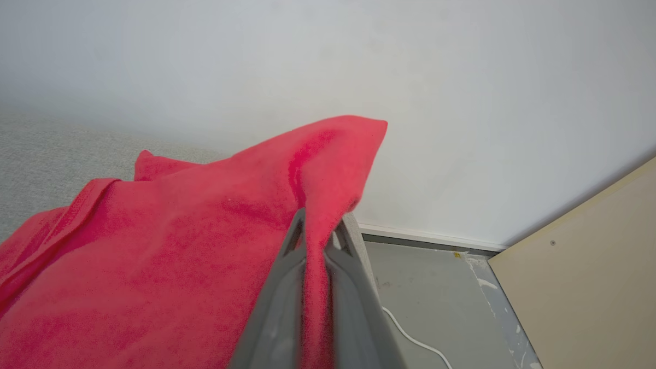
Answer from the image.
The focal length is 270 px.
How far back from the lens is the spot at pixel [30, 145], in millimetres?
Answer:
I'd estimate 217 millimetres.
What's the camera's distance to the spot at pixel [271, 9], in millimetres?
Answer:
The camera is 326 millimetres from the spot at pixel [271, 9].
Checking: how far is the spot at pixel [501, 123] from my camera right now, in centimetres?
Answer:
Close to 47.0 centimetres.
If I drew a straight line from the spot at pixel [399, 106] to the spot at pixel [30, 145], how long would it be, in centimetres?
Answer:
Roughly 42.3 centimetres in a straight line.
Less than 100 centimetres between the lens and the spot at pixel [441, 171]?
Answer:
yes
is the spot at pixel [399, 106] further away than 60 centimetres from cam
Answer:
no
